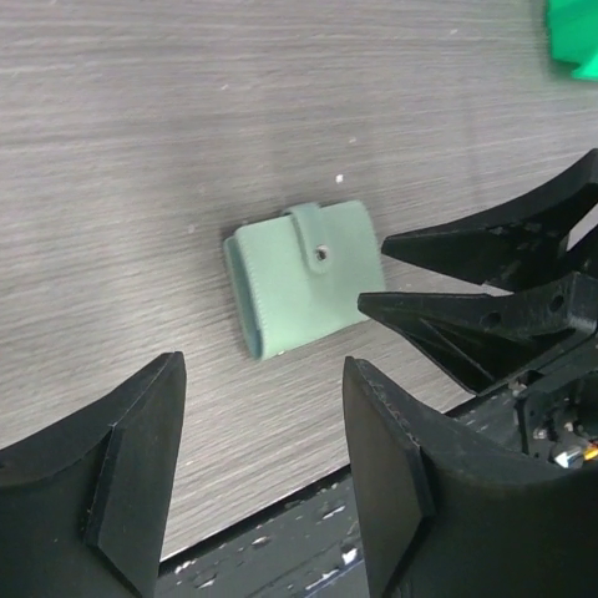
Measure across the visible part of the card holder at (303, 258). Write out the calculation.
Physical size ≈ 7.7 cm
Edge pixels: (284, 216), (327, 334)
Apparent size = √((327 − 284)² + (334 − 216)²) = 126 px
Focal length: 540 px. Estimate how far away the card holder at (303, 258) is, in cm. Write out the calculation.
Distance from the camera = focal length × physical size ÷ apparent size = 540 × 7.7 ÷ 126 = 33.0 cm
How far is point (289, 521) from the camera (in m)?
0.34
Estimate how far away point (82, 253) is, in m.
0.27
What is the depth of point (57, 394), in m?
0.26
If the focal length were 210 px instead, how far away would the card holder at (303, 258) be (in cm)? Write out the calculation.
Distance from the camera = focal length × physical size ÷ apparent size = 210 × 7.7 ÷ 126 = 12.8 cm
